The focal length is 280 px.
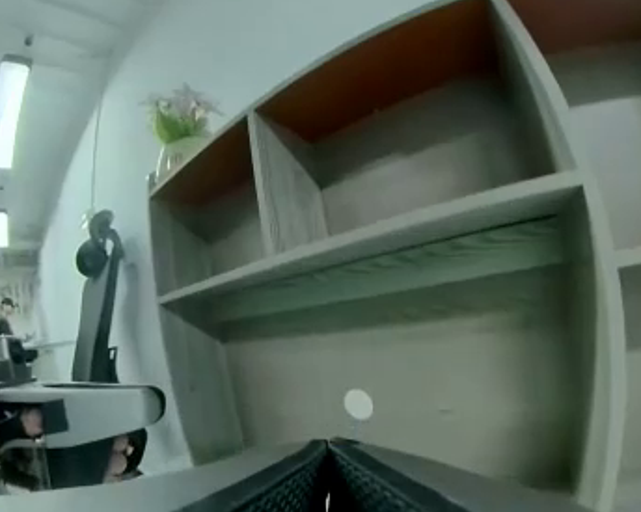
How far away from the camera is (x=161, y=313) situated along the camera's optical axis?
481 mm

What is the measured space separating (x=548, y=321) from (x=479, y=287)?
91 millimetres

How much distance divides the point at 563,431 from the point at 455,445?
144 mm

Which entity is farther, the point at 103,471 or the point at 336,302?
the point at 336,302

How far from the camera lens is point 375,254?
13.74 inches

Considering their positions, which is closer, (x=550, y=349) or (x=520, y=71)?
(x=520, y=71)

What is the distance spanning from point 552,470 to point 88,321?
3.801 ft

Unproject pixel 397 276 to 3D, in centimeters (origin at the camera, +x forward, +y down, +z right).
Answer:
(35.7, 2.6, 10.1)

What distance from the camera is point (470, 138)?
327 millimetres

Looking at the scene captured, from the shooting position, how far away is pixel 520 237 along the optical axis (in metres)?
0.275

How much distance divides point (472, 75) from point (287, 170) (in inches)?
11.14

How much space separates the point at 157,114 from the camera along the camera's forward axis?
18.40 inches

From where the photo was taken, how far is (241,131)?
0.393 meters

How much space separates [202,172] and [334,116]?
24.4cm

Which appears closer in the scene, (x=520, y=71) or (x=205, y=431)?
(x=520, y=71)

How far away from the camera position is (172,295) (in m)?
0.450

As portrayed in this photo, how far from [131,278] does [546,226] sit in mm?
1075

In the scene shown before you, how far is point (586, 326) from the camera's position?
0.199m

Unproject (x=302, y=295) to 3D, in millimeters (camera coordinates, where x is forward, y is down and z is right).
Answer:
(442, 62, -28)

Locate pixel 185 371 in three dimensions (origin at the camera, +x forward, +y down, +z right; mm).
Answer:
(488, 217, -265)

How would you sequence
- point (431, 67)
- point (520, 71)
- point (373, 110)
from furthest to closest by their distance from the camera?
1. point (373, 110)
2. point (431, 67)
3. point (520, 71)

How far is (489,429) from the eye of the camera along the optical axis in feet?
0.931

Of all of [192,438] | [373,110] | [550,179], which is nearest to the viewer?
[550,179]
